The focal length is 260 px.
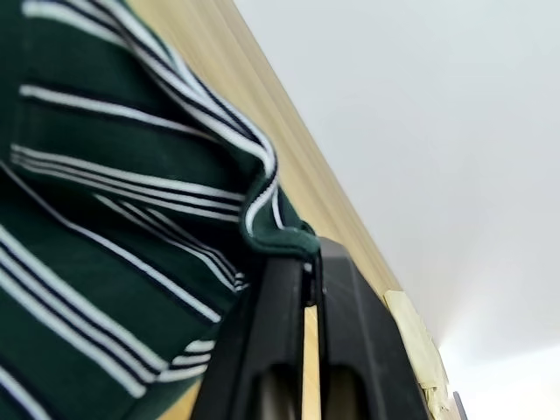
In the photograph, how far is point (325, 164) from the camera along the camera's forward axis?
21.52 inches

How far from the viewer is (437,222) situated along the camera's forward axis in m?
0.531

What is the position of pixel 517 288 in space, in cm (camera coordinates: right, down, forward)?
(49.9, 13.3, 55.6)

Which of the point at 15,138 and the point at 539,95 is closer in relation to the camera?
the point at 15,138

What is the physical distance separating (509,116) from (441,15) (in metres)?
0.197

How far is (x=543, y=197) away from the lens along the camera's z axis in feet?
1.550

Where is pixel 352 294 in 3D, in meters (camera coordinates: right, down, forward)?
(0.018, 0.017, 0.065)

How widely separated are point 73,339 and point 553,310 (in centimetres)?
82.4

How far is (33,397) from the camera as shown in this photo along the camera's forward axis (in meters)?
0.094

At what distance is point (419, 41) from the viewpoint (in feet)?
1.393

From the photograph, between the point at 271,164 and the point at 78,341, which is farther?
the point at 78,341

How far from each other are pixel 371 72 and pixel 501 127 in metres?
0.238

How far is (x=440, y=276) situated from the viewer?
0.580 metres

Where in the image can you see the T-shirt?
(105,202)

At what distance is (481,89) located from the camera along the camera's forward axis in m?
0.431

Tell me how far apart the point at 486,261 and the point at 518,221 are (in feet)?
0.312

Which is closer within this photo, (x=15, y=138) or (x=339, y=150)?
(x=15, y=138)

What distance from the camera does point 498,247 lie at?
0.526 meters
